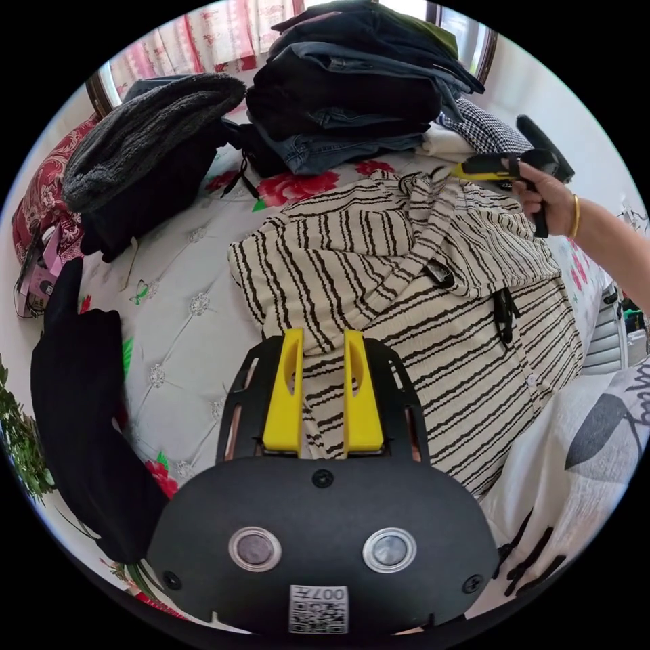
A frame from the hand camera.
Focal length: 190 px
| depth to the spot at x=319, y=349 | 8 in |
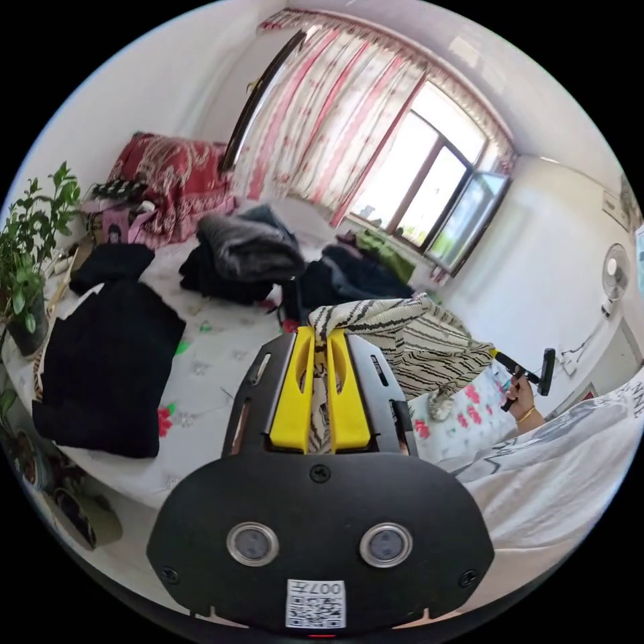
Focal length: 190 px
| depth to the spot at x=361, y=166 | 50 in |
